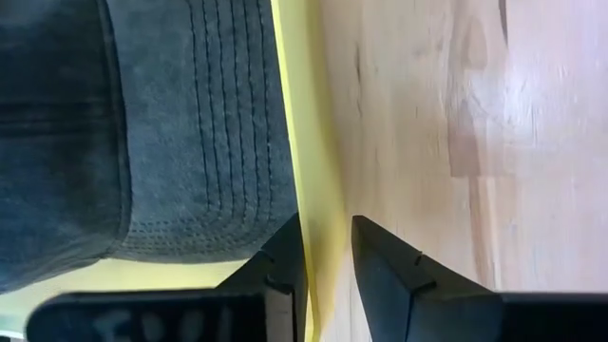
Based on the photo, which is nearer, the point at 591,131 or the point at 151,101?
the point at 591,131

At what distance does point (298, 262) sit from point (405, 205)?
0.072 m

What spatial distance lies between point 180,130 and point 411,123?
9.7 centimetres

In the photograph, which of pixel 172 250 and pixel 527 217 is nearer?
pixel 527 217

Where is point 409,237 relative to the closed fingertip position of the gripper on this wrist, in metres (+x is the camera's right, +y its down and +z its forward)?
(0.034, 0.008, 0.020)

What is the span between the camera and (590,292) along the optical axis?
110mm

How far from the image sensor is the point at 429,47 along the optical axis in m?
0.119

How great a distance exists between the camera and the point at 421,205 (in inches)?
4.98

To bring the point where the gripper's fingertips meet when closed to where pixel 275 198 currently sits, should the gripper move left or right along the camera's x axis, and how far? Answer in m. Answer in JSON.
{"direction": "left", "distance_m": 0.024}

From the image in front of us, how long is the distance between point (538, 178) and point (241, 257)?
122 millimetres

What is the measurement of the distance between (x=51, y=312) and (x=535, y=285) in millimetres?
144

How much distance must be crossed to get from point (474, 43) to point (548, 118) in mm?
38

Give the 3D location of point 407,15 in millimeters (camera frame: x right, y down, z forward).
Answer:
(40, -63, 121)

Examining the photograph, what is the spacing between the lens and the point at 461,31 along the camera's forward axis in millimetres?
115

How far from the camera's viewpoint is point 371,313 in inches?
3.31

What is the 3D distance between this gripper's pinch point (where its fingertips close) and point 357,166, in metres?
0.035

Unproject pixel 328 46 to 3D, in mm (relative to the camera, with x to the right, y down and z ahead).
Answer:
(9, -55, 132)

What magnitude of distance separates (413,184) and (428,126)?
24mm

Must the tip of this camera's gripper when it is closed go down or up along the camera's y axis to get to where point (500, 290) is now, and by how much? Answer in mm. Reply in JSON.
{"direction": "down", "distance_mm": 27}

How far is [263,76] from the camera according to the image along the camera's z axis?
123mm

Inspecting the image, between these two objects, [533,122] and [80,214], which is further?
[80,214]

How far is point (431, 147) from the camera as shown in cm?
12.3

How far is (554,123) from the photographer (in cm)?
10.8

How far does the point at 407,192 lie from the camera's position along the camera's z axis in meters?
0.128

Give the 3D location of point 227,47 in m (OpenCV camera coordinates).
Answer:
(-0.032, -0.051, 0.123)
